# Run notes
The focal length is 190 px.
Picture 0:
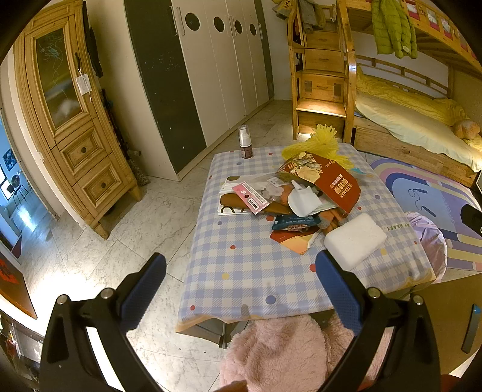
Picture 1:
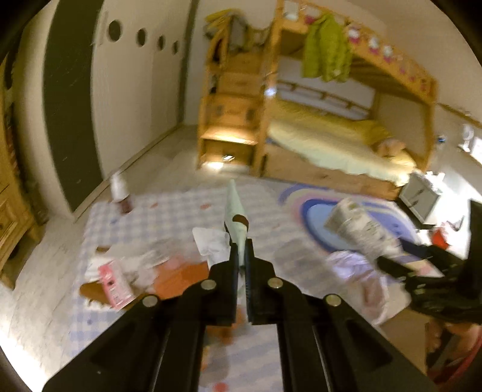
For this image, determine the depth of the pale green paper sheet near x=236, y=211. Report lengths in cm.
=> 14.0 cm
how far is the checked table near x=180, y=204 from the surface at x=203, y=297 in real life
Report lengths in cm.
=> 34.4 cm
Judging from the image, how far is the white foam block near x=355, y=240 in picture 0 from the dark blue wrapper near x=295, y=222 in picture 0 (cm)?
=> 10.5 cm
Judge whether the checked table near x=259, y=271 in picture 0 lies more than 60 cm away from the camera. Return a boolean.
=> false
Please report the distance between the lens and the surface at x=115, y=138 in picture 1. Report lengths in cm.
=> 105.9 cm
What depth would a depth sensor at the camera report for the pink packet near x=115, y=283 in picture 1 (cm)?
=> 19.3 cm
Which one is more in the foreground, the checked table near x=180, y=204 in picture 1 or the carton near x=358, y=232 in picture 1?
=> the carton
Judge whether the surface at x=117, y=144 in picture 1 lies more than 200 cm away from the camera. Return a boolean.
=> false
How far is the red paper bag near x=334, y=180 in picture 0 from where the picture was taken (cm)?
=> 30.2 cm
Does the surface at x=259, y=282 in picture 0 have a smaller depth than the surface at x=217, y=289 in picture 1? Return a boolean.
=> false
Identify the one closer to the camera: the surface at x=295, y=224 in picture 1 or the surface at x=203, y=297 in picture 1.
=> the surface at x=203, y=297 in picture 1
